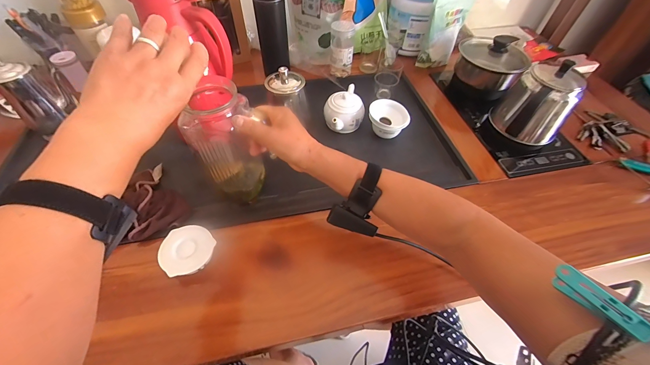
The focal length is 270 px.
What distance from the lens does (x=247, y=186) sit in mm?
449

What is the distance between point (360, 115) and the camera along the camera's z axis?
1.830 feet

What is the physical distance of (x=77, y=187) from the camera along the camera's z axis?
0.19 metres

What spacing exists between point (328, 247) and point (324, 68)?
0.44 metres

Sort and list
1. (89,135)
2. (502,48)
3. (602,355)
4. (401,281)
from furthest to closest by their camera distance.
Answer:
1. (502,48)
2. (401,281)
3. (89,135)
4. (602,355)

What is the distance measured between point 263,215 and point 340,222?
0.527ft

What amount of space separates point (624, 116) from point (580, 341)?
0.51 meters

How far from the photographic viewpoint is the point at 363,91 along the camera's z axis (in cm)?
66.8

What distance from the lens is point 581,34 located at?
0.53m

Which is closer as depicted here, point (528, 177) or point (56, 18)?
point (528, 177)

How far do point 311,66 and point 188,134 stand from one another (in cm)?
39.4

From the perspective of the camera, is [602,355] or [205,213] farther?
[205,213]

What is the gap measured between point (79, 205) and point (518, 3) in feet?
2.98

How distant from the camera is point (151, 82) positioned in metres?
0.25

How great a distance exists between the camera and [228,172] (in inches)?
17.46

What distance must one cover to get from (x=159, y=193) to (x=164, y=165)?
0.263ft

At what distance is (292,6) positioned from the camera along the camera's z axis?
633 millimetres

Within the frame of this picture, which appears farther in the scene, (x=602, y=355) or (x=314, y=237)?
(x=314, y=237)

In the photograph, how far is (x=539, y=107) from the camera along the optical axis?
17.13 inches

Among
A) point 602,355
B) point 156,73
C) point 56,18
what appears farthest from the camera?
point 56,18

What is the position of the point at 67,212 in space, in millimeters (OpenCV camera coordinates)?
(-174, 20, 185)

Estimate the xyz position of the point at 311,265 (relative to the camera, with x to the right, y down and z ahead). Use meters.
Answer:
(-0.020, 0.126, 0.414)

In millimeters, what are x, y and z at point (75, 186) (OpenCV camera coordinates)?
(-175, 3, 193)
